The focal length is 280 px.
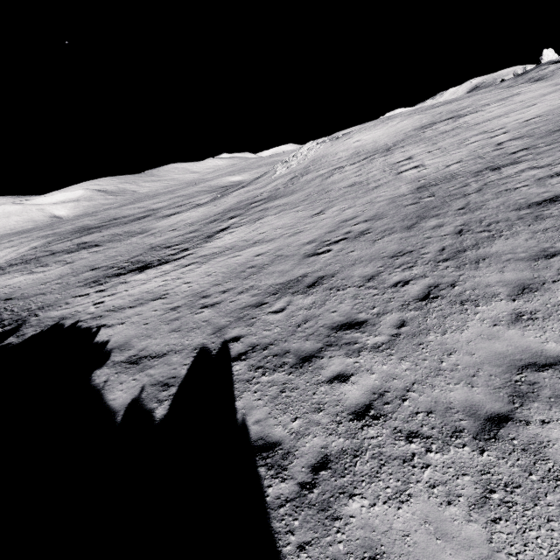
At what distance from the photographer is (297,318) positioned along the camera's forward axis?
9469 mm

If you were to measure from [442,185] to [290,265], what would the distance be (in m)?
9.34

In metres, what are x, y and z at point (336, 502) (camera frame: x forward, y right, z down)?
(4.59, 0.92, 3.65)

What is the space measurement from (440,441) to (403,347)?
2369 mm

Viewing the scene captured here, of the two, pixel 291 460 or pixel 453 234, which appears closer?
pixel 291 460

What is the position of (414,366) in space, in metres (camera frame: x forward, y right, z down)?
(6.37, 3.06, 1.96)

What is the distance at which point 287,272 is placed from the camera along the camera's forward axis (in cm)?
1284

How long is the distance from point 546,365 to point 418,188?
42.1 ft

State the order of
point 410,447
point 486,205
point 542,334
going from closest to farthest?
point 410,447 < point 542,334 < point 486,205

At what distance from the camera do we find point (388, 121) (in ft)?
120

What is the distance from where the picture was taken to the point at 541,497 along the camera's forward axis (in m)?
3.87

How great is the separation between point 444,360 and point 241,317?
270 inches

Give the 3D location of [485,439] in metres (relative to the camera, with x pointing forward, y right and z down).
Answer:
(4.66, 3.42, 2.66)

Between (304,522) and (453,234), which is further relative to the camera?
(453,234)

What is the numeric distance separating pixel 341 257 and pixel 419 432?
8.04 m

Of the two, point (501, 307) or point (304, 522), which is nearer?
point (304, 522)

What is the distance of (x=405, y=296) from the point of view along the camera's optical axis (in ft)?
28.0

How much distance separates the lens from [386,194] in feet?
55.9

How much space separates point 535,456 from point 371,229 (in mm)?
10715

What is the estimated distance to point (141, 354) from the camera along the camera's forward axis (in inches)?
411

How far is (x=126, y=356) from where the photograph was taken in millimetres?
10633

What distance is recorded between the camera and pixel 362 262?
1119cm

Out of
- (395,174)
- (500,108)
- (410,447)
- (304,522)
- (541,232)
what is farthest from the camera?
(500,108)
